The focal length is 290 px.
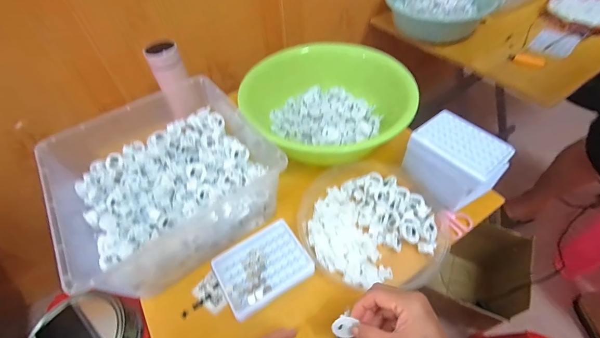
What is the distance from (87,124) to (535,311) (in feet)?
4.059

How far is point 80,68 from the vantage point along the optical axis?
622 millimetres

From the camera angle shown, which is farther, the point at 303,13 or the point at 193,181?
the point at 303,13

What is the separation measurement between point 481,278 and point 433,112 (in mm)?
656

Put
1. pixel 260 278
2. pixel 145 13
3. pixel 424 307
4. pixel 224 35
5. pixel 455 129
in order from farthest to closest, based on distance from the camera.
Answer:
1. pixel 224 35
2. pixel 145 13
3. pixel 455 129
4. pixel 260 278
5. pixel 424 307

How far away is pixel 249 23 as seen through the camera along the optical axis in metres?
0.770

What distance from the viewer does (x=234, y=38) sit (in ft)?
2.565

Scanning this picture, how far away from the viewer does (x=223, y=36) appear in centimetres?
77.0

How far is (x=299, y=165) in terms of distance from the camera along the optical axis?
1.872 ft

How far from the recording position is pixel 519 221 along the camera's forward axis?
957 millimetres

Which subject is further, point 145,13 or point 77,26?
point 145,13

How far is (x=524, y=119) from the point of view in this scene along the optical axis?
3.623ft

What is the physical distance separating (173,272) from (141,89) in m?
0.502

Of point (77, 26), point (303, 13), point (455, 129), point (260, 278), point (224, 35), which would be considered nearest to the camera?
point (260, 278)

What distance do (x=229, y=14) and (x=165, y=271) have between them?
63.0 cm

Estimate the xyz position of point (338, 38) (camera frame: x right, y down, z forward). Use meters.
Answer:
(0.129, -0.439, 0.986)

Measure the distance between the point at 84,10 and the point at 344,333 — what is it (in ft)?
2.376

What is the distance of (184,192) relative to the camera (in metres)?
0.506

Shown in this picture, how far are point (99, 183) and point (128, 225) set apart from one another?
10.9 centimetres

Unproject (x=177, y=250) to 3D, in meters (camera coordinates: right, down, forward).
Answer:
(-0.172, 0.115, 0.410)

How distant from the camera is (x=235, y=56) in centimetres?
80.8

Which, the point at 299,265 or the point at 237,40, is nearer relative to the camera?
the point at 299,265

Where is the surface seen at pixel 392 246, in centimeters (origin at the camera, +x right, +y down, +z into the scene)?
(14.6, 12.2, 46.3)
